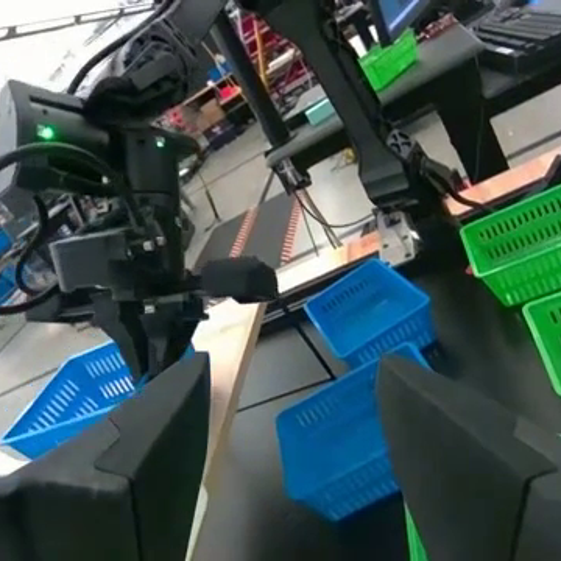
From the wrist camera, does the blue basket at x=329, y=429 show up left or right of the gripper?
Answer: right
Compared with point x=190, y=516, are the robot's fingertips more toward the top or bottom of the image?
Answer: top
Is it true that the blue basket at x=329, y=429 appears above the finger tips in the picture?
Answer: no
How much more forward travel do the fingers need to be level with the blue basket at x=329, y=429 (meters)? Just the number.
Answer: 0.347
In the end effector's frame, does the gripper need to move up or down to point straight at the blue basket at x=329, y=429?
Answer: down
